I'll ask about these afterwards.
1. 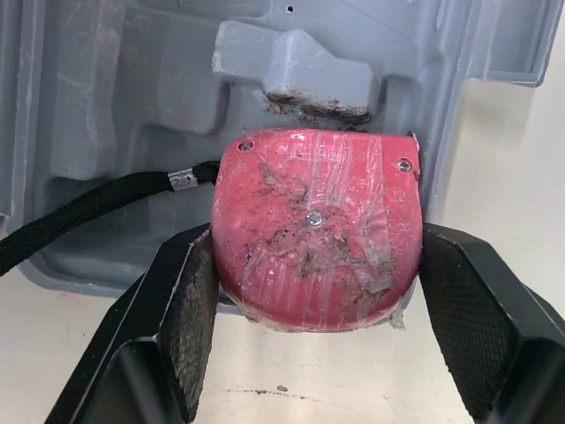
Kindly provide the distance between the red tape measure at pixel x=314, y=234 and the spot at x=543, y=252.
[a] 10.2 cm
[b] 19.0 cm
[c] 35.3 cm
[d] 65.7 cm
a
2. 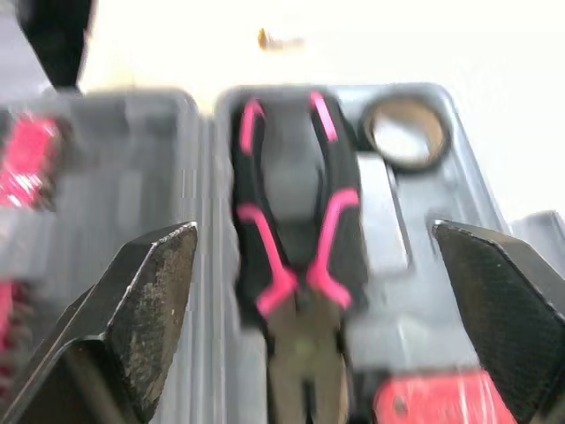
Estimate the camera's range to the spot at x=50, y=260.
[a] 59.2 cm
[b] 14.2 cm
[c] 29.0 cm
b
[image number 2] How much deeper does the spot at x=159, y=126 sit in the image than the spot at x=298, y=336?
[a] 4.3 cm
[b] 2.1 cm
a
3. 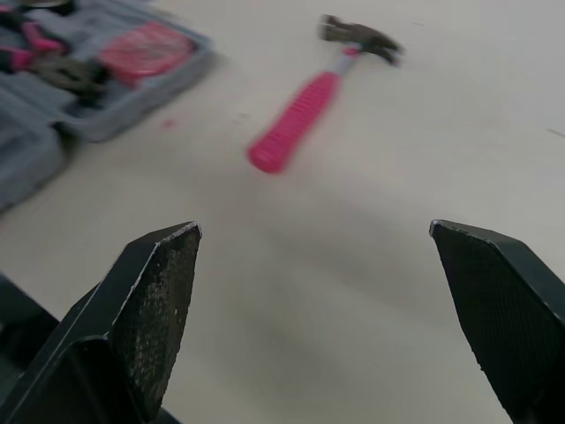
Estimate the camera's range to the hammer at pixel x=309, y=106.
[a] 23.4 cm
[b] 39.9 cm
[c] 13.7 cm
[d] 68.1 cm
a
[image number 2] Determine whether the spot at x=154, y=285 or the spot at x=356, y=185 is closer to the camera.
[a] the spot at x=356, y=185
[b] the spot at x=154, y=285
b
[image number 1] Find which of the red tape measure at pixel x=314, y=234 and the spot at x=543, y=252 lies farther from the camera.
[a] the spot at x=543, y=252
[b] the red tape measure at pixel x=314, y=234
a
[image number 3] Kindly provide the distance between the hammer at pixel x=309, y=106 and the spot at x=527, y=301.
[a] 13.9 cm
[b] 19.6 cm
b
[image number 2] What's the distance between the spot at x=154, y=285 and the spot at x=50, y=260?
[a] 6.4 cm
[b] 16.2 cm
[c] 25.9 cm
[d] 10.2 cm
d
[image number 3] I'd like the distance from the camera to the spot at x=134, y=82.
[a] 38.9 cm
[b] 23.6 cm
b
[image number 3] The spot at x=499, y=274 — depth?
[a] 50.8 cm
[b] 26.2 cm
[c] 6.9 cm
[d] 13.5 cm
c
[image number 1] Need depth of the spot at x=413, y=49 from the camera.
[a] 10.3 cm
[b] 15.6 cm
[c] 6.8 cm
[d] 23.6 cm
a
